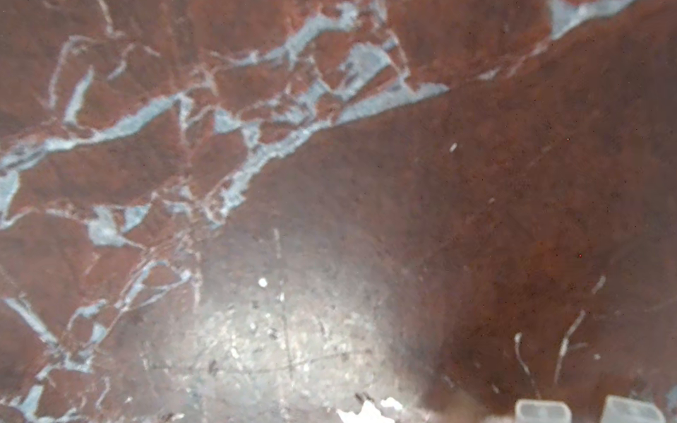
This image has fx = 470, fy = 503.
estimated 3D distance, point (541, 354) to point (223, 387) (centimetres): 7
estimated 3D distance, point (88, 362) to point (98, 220) (centimetres): 3
estimated 3D distance, point (164, 13) to point (226, 383) (centimetres): 8
lens-to-point (226, 383) distance (centimetres): 12
